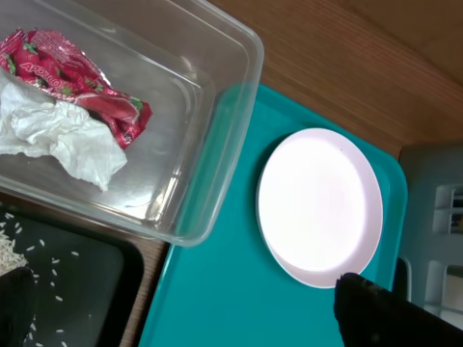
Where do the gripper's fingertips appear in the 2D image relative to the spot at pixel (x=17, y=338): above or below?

above

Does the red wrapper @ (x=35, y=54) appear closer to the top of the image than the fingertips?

yes

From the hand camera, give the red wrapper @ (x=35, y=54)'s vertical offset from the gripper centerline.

4.9 centimeters up

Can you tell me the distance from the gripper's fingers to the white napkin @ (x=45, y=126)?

21.1 centimeters

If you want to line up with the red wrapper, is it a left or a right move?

left

